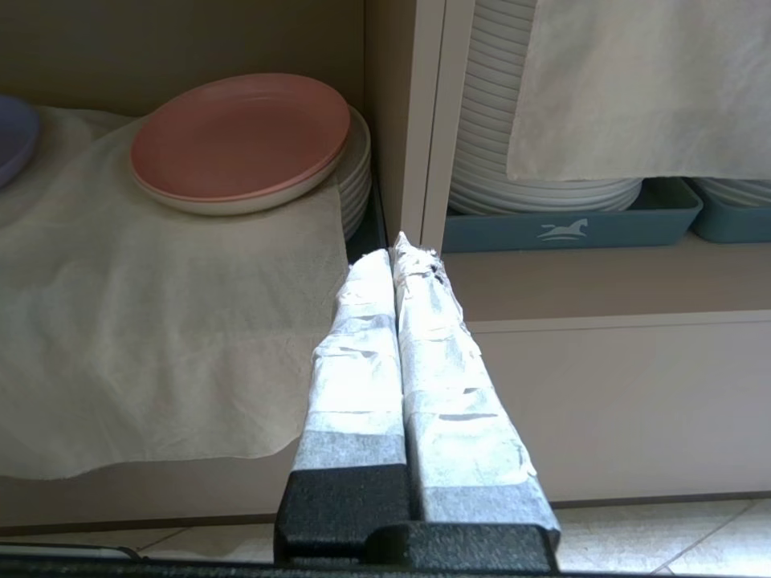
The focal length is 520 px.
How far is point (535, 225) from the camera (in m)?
0.449
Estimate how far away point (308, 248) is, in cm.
38.8
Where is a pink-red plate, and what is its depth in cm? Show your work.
Location: (242, 139)
Edges: (133, 143), (344, 141)
Size in pixels = √((344 − 133)² + (143 − 141)²) = 211 px
Physical size ≈ 18.2 cm
Depth = focal length × physical size ÷ size in pixels = 520 × 18.2 ÷ 211 = 44.9 cm
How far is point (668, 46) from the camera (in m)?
0.354
